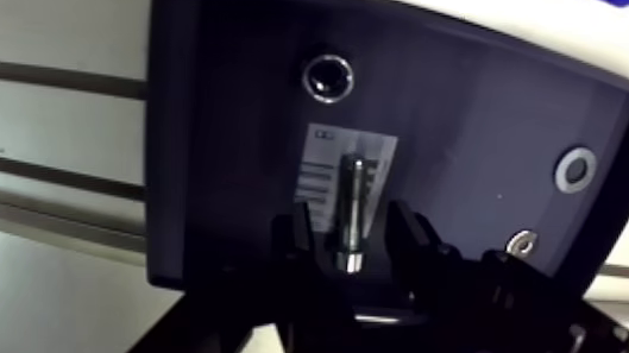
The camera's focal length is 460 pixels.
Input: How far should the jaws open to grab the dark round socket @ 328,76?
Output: It's about 18 millimeters across.
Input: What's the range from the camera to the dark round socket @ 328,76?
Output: Close to 157 millimeters.
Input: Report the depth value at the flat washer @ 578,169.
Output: Maybe 175 millimeters.
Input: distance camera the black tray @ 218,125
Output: 177 millimeters.
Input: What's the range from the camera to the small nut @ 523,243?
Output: Roughly 198 millimeters.
